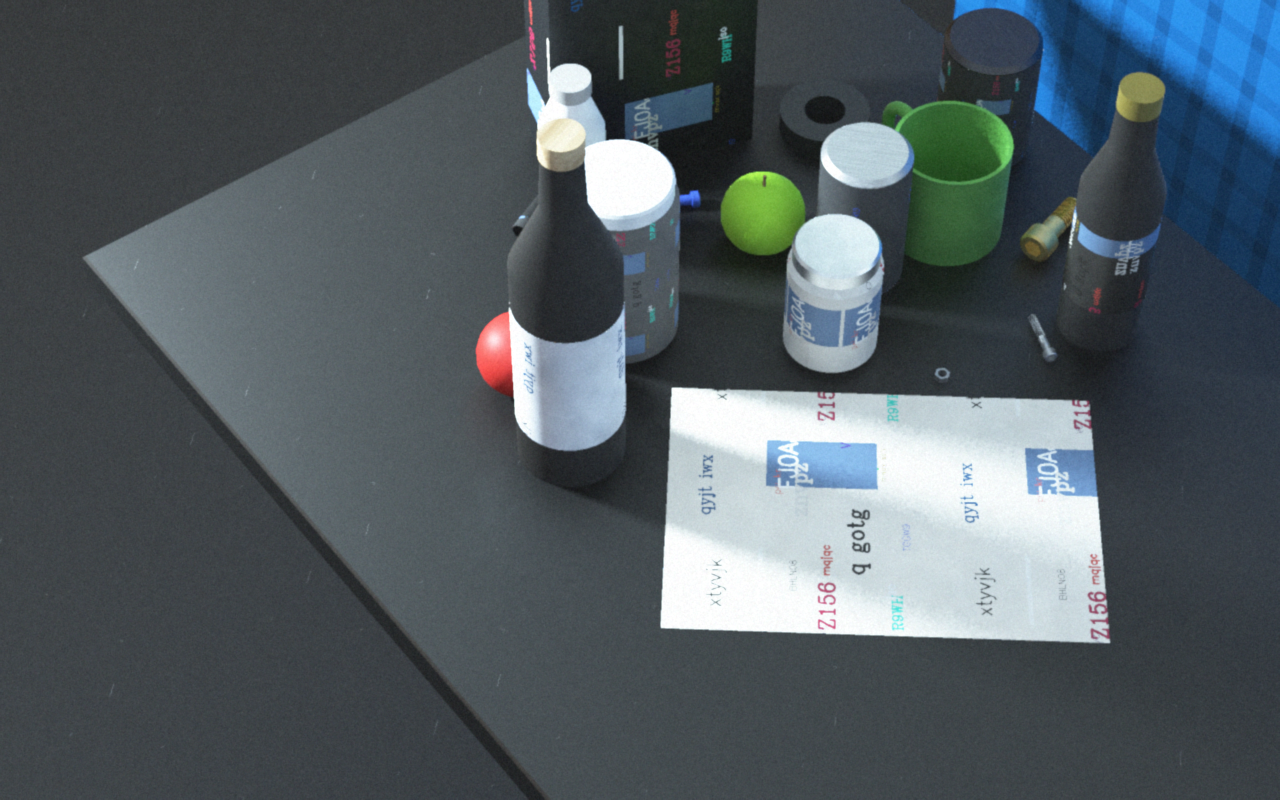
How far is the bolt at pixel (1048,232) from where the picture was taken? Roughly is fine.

approx. 6 feet

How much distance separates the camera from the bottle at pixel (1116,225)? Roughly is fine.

approx. 6 feet

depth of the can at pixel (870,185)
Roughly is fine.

approx. 6 feet

